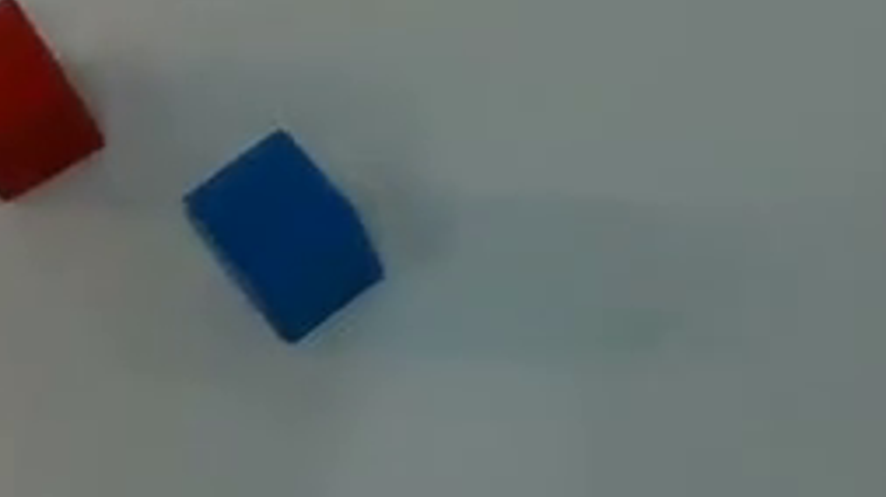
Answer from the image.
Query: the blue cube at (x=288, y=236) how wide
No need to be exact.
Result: Around 0.03 m.
